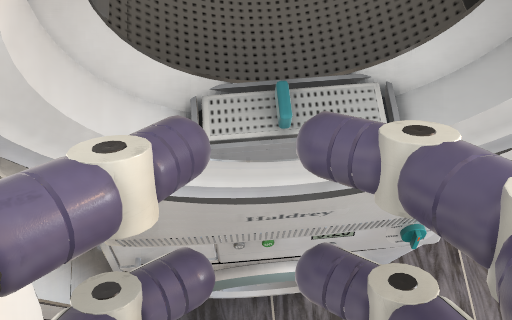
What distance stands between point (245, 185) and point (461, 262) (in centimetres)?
126.7

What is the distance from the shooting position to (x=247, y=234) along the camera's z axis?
27.42 inches

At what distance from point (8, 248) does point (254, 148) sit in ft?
1.17

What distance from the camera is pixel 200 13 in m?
0.59

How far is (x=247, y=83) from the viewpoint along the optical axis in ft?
1.57

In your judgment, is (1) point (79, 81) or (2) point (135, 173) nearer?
(2) point (135, 173)

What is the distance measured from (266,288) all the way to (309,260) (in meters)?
1.06

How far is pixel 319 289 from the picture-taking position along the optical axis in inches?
7.68

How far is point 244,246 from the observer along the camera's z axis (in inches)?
32.92

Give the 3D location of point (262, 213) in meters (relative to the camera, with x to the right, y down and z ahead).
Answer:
(0.008, 0.064, 0.586)

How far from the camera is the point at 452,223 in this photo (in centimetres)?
12.9

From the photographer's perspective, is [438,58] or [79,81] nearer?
[79,81]

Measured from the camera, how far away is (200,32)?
585 mm

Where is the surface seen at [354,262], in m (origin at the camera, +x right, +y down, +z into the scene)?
(0.039, 0.041, 0.194)

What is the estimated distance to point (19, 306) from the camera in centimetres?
34.1

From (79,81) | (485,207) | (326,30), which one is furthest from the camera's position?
(326,30)

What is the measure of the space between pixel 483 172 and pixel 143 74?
35.5 centimetres

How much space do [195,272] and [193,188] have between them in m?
0.32

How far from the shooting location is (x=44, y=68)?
0.34 m

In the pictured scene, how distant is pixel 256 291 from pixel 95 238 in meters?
1.13

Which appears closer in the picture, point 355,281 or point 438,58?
point 355,281

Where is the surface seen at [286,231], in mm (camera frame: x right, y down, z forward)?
(44, 103, 699)

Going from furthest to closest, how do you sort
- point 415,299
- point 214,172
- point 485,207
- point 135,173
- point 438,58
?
point 214,172 > point 438,58 > point 415,299 > point 135,173 > point 485,207
